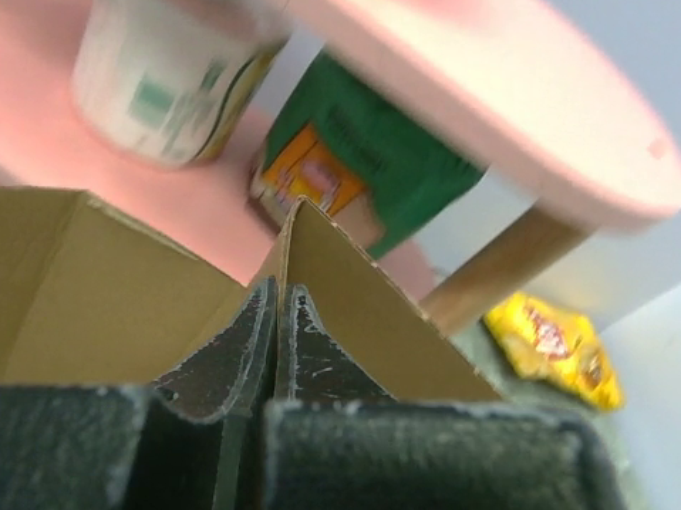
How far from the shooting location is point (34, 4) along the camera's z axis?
0.337 metres

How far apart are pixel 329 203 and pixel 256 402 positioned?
233mm

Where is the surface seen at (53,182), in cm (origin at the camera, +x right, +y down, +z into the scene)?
(-14.4, -3.6, 26.8)

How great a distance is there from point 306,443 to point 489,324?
0.717 meters

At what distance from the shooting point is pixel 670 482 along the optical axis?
73.4cm

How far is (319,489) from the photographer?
0.031 m

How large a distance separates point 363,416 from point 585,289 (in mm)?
849

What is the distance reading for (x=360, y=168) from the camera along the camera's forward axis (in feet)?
0.925

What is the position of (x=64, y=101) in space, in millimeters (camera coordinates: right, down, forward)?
(-158, -88, 304)

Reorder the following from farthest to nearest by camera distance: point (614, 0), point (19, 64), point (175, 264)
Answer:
point (614, 0) → point (19, 64) → point (175, 264)

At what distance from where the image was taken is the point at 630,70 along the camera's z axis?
21.30 inches

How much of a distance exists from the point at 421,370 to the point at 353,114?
123mm

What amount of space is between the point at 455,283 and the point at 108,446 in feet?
0.997

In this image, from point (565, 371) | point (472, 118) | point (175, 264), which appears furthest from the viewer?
point (565, 371)

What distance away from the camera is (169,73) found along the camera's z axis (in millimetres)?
266

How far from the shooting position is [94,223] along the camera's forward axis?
208mm

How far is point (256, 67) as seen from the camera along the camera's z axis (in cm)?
28.4

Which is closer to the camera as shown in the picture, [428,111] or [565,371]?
[428,111]

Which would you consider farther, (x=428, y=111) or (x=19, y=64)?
(x=19, y=64)

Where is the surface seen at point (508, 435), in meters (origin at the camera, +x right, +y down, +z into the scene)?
(0.010, 0.011, 0.034)

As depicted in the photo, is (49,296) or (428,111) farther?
(49,296)

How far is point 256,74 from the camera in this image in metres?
0.289

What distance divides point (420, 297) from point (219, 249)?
0.462ft
